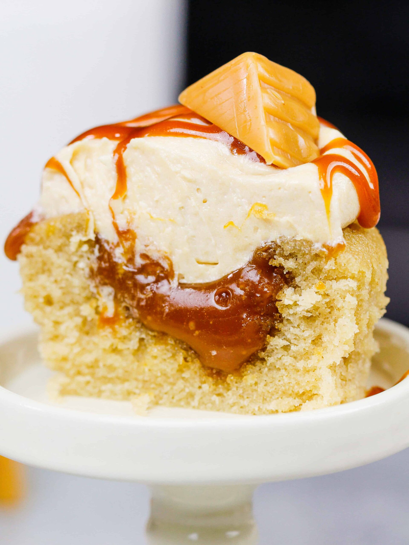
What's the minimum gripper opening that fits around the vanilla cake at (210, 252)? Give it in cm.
6.5
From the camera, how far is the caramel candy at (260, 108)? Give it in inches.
5.4
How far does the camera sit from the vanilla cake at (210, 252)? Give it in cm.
14.2
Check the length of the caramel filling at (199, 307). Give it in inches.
1.3
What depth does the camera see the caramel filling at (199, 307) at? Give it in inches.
5.6
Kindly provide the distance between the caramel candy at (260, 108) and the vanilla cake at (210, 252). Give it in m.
0.026
